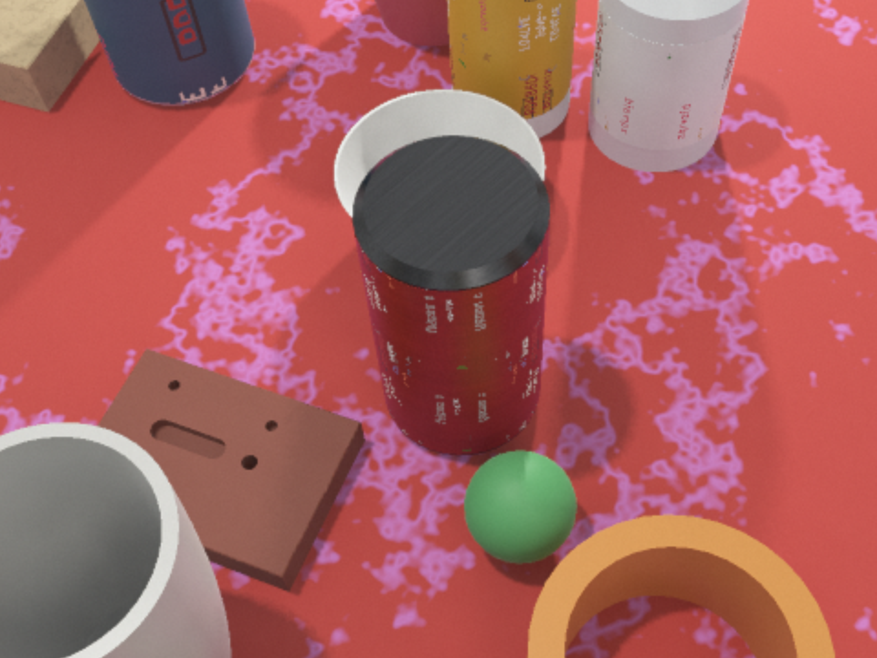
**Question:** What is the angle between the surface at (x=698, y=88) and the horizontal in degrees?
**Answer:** 90

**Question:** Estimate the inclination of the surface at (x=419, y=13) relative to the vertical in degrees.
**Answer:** 12

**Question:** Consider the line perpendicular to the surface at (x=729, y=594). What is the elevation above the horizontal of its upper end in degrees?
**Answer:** 0

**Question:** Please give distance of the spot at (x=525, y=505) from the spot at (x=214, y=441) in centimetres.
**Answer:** 14

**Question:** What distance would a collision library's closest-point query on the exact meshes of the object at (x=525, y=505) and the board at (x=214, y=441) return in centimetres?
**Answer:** 5

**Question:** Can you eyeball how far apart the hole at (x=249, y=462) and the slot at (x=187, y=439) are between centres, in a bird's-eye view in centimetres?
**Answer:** 3

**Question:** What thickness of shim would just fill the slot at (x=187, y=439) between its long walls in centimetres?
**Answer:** 1

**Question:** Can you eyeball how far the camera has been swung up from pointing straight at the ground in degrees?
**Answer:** 34

